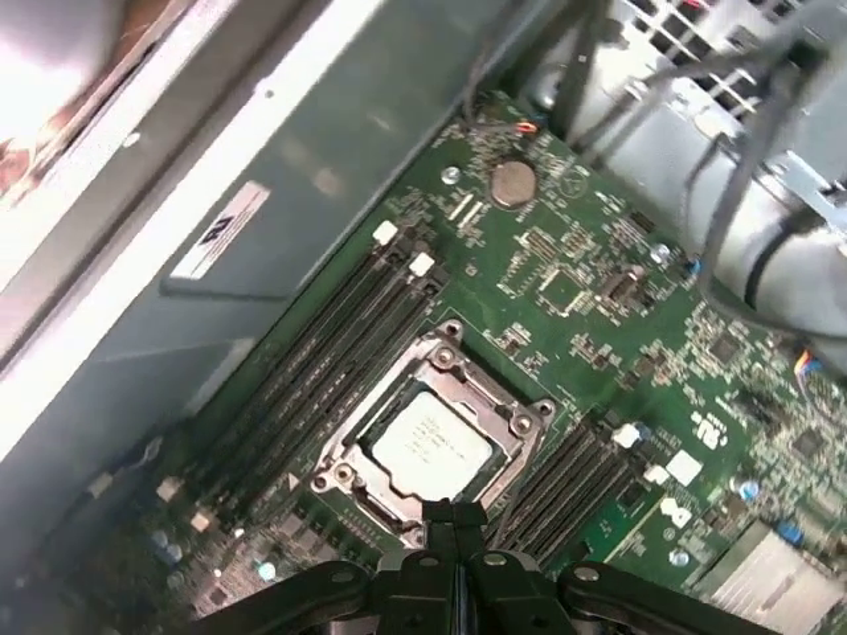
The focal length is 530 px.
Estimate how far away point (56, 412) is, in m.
0.131
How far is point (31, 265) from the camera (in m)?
0.093
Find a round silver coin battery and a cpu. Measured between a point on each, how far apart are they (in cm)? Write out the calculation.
Round silver coin battery: pixel (515, 183), depth ~ 23.4 cm
Cpu: pixel (430, 443), depth ~ 23.6 cm
Gap in the image plane ~ 12.3 cm
Depth gap = 23.6 - 23.4 = 0.2 cm
Distance = sqrt(gap in the image plane**2 + depth gap**2) = sqrt(12.3**2 + 0.2**2) = 12.3 cm
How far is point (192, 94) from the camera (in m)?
0.091
